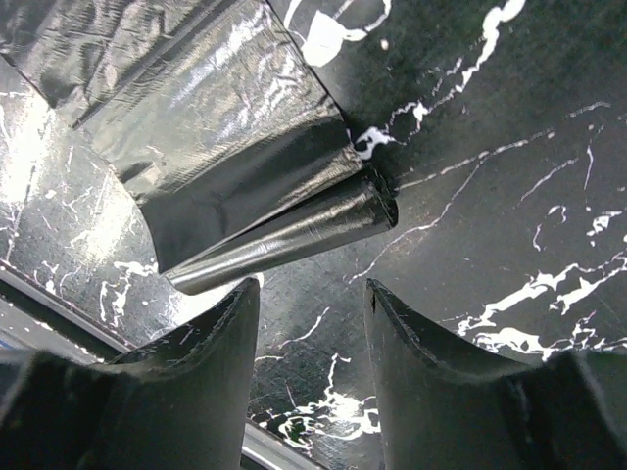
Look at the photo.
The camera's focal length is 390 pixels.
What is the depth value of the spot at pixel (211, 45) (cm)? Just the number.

15.4

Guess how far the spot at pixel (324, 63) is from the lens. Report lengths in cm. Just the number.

14.8

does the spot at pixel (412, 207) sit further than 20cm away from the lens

No.

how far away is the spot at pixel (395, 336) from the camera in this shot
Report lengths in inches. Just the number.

3.6

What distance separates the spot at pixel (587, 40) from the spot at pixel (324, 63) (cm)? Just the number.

8.9

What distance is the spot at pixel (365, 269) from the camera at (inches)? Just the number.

7.8

